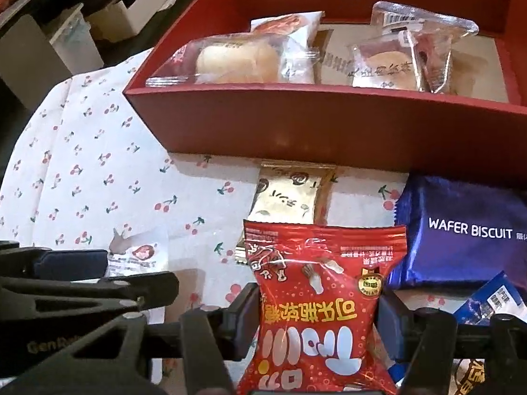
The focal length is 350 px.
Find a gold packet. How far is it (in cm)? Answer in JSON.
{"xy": [294, 195], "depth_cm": 21.6}
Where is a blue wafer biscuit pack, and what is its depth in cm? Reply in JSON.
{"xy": [478, 232], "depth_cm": 18.4}
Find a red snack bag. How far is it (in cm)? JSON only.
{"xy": [320, 313], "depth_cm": 13.1}
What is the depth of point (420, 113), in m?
0.17
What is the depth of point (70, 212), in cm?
25.2
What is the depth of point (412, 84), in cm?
20.1
